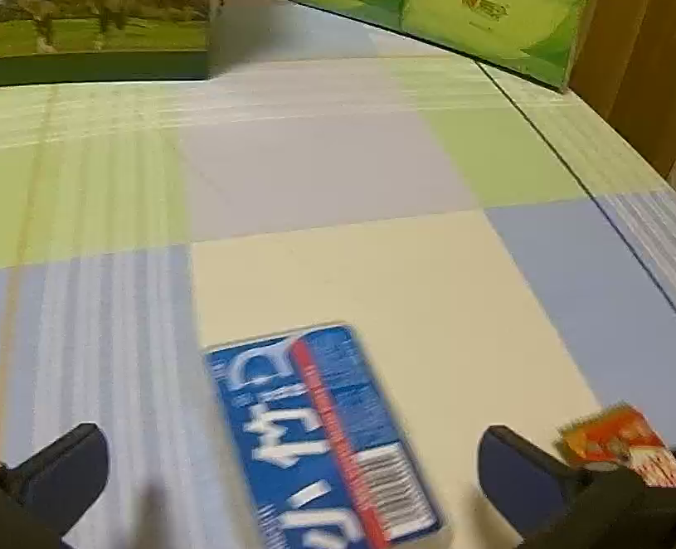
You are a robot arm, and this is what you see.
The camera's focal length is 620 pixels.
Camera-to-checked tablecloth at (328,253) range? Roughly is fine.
About 271 millimetres.

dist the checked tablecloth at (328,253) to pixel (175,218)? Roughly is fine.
About 71 millimetres.

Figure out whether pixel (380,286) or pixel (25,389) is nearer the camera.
Pixel (25,389).

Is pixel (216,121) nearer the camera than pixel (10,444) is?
No.

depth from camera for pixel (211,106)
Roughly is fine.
About 347 millimetres.

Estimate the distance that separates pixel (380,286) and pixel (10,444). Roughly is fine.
About 158 millimetres.

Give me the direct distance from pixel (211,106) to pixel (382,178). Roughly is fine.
About 112 millimetres.

